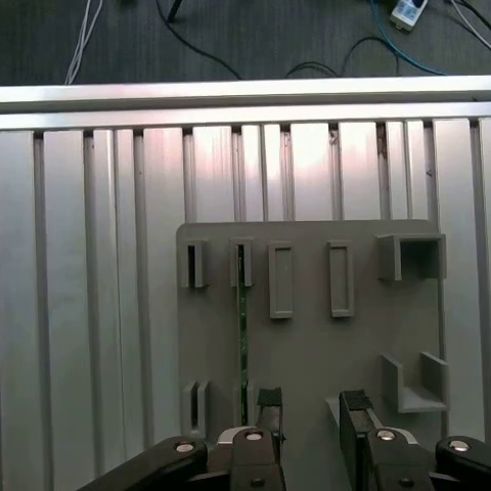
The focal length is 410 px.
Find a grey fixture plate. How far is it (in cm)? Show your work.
Pixel: (343, 294)
Edge pixels: (179, 357), (439, 353)
Size in the image = √((439 - 179)² + (357 - 353)²) = 260 px
Actual size ≈ 20.6 cm
Distance from the camera = focal length · actual size / size in the image = 410 · 20.6 / 260 = 32.5 cm
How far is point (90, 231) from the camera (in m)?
0.325
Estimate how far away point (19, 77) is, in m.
1.161
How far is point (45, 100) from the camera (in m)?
0.321
